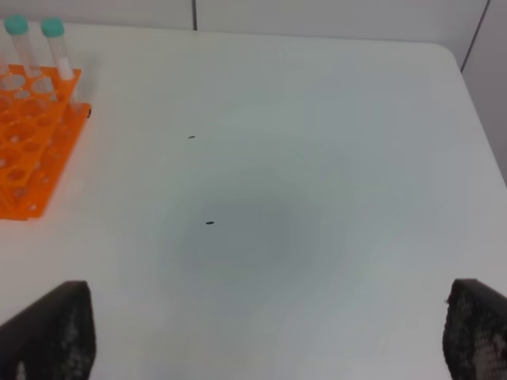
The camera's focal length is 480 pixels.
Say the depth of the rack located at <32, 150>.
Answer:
46.8 cm.
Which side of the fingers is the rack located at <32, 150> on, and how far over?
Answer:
Left 20.5 cm.
